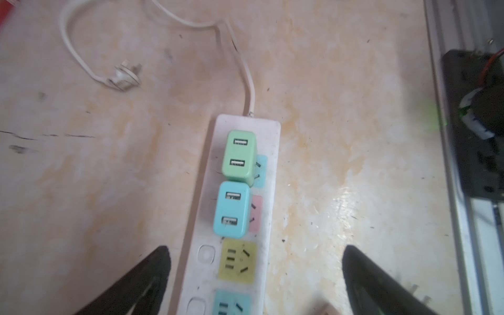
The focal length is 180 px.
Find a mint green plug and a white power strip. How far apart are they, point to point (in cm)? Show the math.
Mint green plug: at (240, 152), depth ≈ 15.3 cm
White power strip: at (203, 284), depth ≈ 16.6 cm
Offset in the image plane ≈ 12.1 cm
Depth offset = 16.6 - 15.3 = 1.3 cm
Total distance = sqrt(offset in the image plane^2 + depth offset^2) = sqrt(12.1^2 + 1.3^2) = 12.2 cm
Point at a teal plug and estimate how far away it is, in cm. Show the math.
Location: (231, 218)
Opposite edges: (216, 207), (250, 212)
Size in pixels = sqrt((250 - 216)^2 + (212 - 207)^2) = 34 px
True size ≈ 2.7 cm
Distance from the camera = focal length * true size / size in pixels = 180 * 2.7 / 34 = 14.3 cm
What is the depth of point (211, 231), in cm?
17.8
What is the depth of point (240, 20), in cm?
29.7
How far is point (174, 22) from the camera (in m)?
0.30
